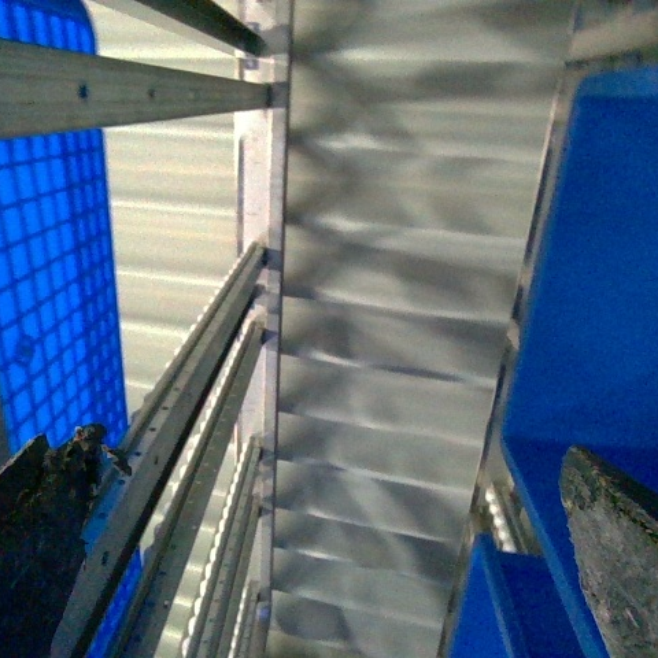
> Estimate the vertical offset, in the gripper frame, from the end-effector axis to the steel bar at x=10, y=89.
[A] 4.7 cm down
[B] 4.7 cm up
B
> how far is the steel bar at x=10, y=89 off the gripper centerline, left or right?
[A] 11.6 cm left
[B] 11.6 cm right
A
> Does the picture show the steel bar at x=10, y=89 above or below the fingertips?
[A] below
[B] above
B
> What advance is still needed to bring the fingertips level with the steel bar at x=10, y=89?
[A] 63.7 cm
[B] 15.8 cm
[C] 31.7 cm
B
